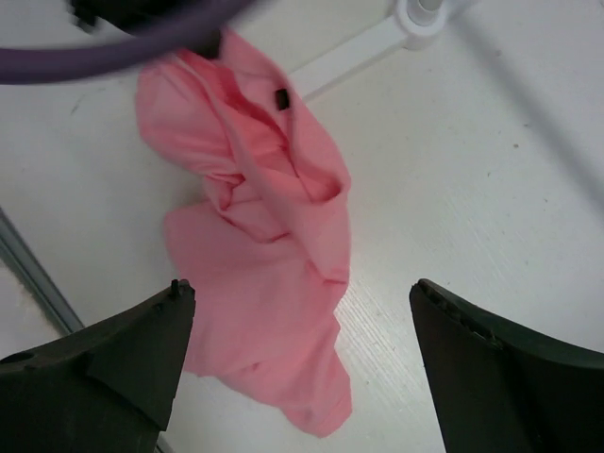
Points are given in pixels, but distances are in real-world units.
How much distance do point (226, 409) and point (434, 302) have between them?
32.4 cm

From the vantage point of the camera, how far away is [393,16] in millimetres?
390

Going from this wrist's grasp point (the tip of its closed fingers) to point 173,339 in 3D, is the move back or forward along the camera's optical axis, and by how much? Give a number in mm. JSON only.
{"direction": "back", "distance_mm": 27}

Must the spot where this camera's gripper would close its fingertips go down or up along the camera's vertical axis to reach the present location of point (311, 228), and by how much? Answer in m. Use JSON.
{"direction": "up", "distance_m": 0.023}

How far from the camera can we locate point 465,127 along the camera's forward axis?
41.1 centimetres

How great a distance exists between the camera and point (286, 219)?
326 mm

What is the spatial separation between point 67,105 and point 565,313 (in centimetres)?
58.1

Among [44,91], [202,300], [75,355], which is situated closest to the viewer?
[75,355]

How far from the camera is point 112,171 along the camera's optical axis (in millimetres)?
379

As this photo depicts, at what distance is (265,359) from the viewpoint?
33.4cm

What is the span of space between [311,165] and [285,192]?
35 mm

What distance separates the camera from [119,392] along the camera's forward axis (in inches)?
3.43

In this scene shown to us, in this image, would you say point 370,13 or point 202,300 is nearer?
point 202,300

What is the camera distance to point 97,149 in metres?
0.38

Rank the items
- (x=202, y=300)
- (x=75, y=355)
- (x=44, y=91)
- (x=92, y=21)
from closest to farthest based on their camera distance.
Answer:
(x=75, y=355)
(x=92, y=21)
(x=202, y=300)
(x=44, y=91)

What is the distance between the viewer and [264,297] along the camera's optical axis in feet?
1.04

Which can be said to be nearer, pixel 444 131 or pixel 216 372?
pixel 216 372

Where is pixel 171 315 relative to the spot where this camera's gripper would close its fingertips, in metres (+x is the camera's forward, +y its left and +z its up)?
(-0.028, 0.042, -0.005)

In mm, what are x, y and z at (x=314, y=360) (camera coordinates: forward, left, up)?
(359, -8, -128)

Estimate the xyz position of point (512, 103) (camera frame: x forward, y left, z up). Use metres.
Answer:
(0.417, -0.234, 0.143)

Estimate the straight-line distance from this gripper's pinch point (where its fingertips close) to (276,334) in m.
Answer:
0.20

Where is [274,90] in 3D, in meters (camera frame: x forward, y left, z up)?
(0.321, 0.028, 0.121)

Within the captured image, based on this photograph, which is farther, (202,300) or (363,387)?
(363,387)

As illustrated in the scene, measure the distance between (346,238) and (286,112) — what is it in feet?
0.42

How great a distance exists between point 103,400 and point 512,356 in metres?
0.09

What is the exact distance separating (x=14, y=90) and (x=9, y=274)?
0.19m

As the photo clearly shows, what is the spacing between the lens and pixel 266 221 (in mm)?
323
